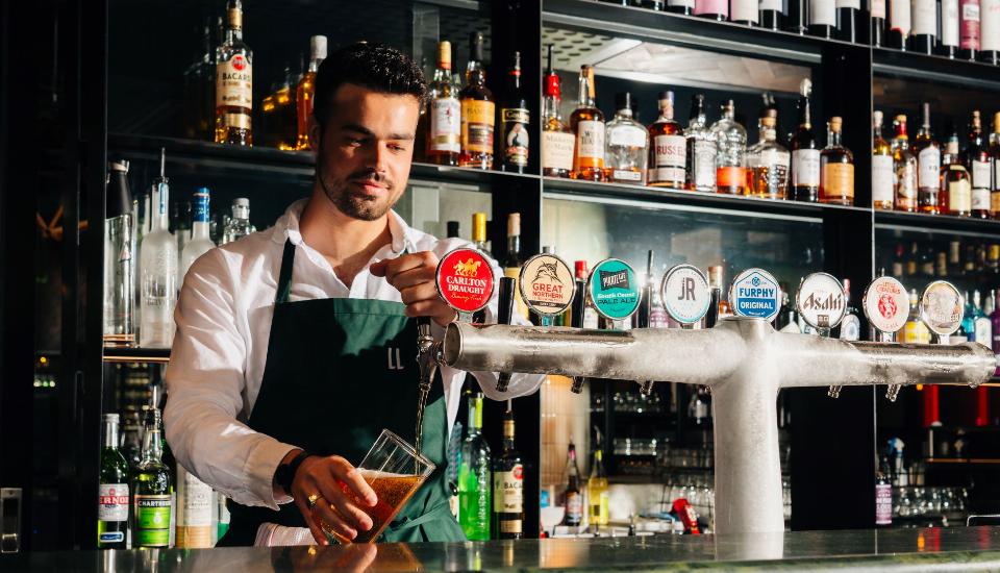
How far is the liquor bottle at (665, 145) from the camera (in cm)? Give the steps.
Edges: (667, 90), (667, 187)
True span ≈ 26.2 cm
Span in pixels = 187 - 90 = 97 px
Focal length ≈ 1060 px
Distance from the camera = focal length * true span / span in pixels = 1060 * 26.2 / 97 = 286.3 cm
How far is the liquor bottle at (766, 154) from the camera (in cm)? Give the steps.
Edges: (770, 108), (770, 199)
True span ≈ 26.0 cm
Span in pixels = 199 - 108 = 91 px
Distance from the camera = focal length * true span / span in pixels = 1060 * 26.0 / 91 = 302.9 cm
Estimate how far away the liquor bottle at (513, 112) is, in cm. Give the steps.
Edges: (516, 51), (516, 172)
True span ≈ 29.8 cm
Span in pixels = 172 - 51 = 121 px
Distance from the camera = focal length * true span / span in pixels = 1060 * 29.8 / 121 = 261.1 cm
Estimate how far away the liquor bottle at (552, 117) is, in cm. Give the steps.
Edges: (551, 45), (551, 176)
True span ≈ 33.6 cm
Span in pixels = 176 - 45 = 131 px
Distance from the camera = focal length * true span / span in pixels = 1060 * 33.6 / 131 = 271.9 cm
